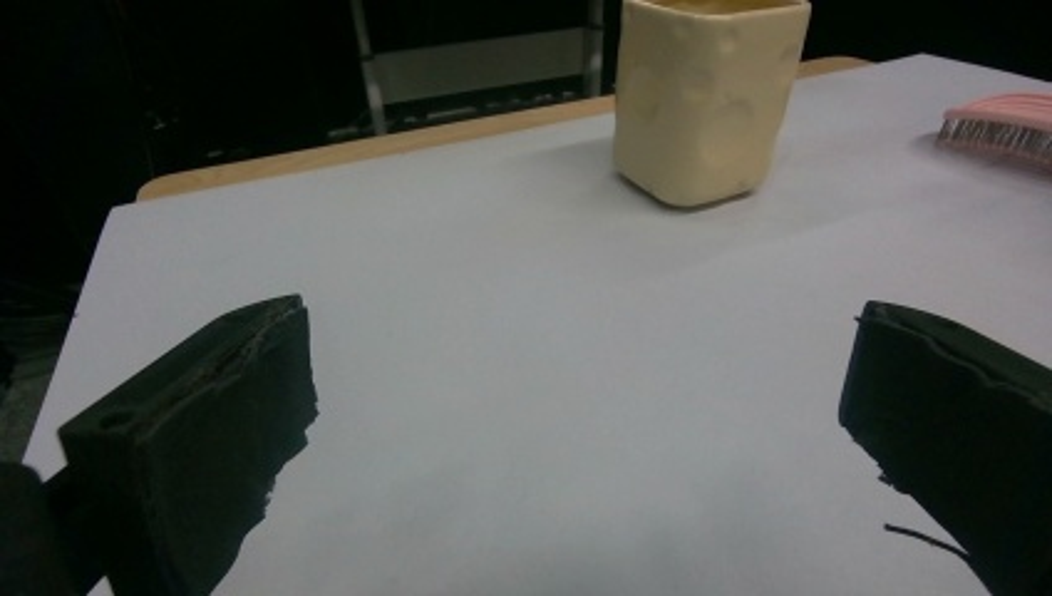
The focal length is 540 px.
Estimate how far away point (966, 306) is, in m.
0.26
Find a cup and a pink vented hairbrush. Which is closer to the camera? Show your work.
Cup: pixel (710, 50), depth ≈ 27.2 cm
Pink vented hairbrush: pixel (998, 125), depth ≈ 37.9 cm
Compare the depths: 27.2 < 37.9
Closer to the camera: cup
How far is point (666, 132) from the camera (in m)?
0.31
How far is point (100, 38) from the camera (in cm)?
108.8
